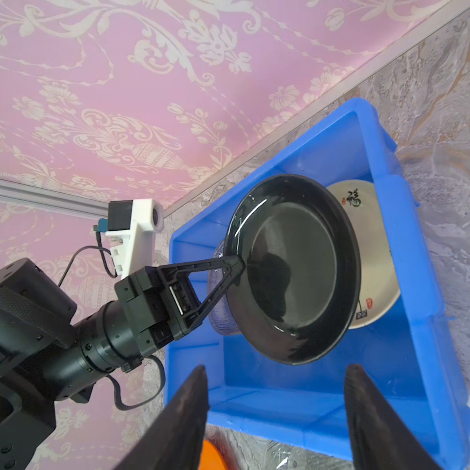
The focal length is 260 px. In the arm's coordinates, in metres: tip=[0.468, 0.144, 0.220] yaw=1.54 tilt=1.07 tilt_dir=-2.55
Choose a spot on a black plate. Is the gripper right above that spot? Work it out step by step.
Black plate: at (291, 297)
Going straight down, the gripper lands at: (441, 346)
Offset right in the image ≈ -0.088 m
Offset up in the image ≈ 0.038 m
Image right, in the arm's axes = (cos(yaw), sin(yaw)) = (cos(1.54), sin(1.54)) = (0.031, 1.000)
Image up, in the arm's axes = (-sin(yaw), cos(yaw)) = (-1.000, 0.031)
Move = offset right × image right + offset up × image up = -0.088 × (0.031, 1.000) + 0.038 × (-1.000, 0.031) = (-0.041, -0.087) m
Target = tip + move = (0.468, 0.144) + (-0.041, -0.087) = (0.427, 0.057) m
Length of the move = √((-0.041)² + (-0.087)²) = 0.096 m
Lined up (within 0.02 m)? 0.096 ≥ 0.02, so no
